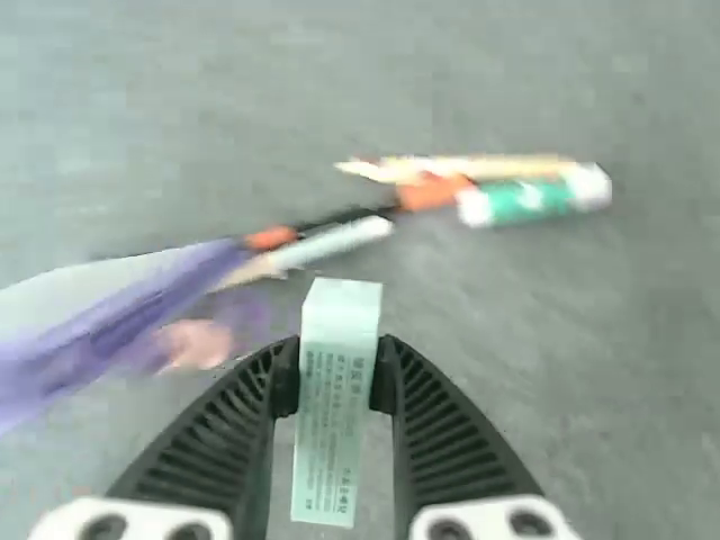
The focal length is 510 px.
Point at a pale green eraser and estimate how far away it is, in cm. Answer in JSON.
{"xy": [332, 394], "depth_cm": 12.4}
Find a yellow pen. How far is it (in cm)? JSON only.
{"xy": [450, 168], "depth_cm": 31.2}
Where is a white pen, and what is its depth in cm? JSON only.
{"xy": [332, 239], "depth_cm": 31.6}
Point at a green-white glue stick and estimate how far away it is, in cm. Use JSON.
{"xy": [529, 197], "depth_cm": 29.7}
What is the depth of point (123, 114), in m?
0.350
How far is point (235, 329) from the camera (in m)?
0.324
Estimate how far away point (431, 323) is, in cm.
30.7
